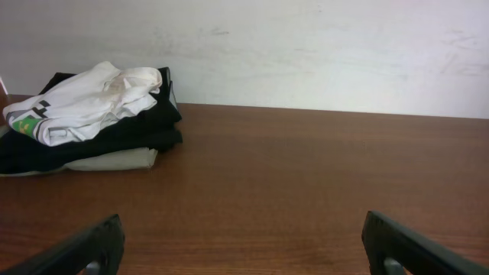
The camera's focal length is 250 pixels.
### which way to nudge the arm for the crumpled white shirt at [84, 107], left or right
Left.

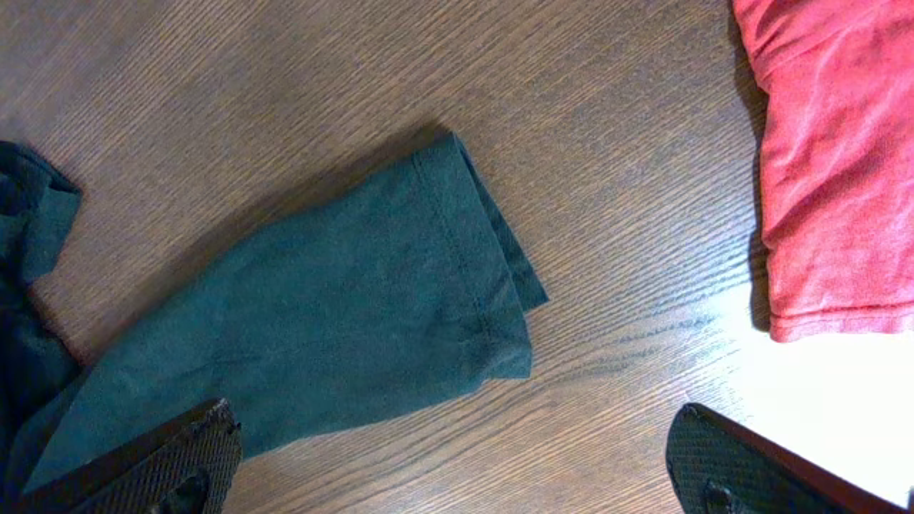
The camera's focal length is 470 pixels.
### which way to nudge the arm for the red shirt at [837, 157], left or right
Right.

